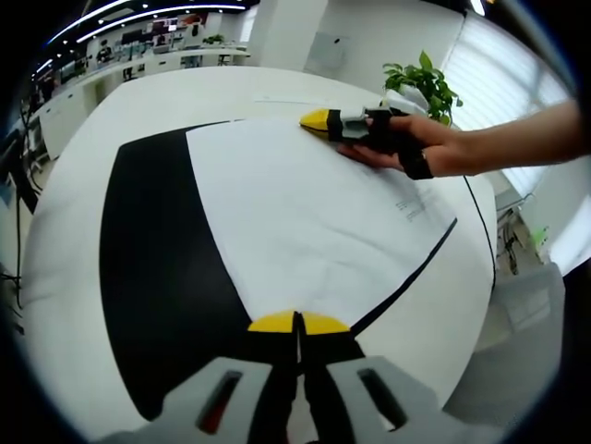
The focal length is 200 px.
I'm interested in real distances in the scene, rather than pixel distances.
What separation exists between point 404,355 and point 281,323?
117 millimetres

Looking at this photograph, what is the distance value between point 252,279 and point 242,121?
0.819ft

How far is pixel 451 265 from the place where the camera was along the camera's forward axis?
0.20m

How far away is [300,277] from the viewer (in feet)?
0.45

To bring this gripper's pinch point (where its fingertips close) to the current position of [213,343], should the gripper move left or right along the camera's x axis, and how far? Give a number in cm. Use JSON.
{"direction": "left", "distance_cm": 5.6}

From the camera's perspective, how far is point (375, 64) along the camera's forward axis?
1912mm

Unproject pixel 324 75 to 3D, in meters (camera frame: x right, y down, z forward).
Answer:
(0.468, -2.534, 2.659)

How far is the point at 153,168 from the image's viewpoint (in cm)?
17.0

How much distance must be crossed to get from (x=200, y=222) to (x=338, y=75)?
3414 millimetres

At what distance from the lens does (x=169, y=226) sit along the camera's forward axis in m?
0.14

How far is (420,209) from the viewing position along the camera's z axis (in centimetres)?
23.8

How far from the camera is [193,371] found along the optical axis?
0.08 meters

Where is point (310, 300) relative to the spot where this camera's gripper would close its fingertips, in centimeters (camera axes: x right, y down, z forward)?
(0.6, -0.4, 1.4)

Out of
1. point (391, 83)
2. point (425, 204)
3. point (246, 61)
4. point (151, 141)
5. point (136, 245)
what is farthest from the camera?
point (246, 61)

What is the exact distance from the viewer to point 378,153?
0.751 feet

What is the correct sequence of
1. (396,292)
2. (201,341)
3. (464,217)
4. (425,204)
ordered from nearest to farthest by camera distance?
(201,341), (396,292), (425,204), (464,217)

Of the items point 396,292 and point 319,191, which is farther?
point 319,191

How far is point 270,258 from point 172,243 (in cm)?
7.9

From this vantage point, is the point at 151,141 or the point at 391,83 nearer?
the point at 151,141

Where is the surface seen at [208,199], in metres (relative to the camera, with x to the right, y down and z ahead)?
(-0.081, -0.020, 0.164)

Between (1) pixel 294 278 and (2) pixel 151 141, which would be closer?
(1) pixel 294 278

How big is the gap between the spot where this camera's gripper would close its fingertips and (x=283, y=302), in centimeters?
1.6

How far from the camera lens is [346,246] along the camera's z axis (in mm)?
165

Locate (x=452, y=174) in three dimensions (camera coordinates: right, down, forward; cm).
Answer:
(18.3, -5.6, 17.2)

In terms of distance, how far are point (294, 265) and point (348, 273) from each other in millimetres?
45

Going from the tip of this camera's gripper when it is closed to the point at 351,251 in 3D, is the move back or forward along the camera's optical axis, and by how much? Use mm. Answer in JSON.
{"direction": "forward", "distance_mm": 47}

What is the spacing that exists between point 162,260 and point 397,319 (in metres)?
0.20
